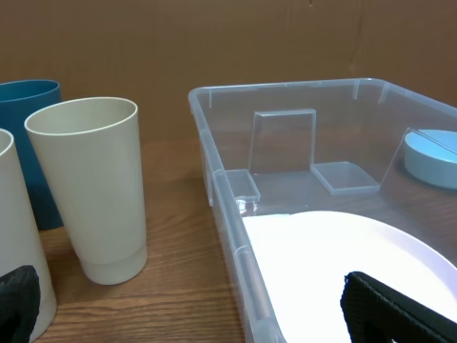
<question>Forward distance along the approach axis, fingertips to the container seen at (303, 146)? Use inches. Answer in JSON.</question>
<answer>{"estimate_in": 14.5}</answer>
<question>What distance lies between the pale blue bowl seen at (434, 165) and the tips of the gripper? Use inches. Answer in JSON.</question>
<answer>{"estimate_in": 15.6}</answer>
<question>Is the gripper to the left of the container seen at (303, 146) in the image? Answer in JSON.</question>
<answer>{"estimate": true}</answer>
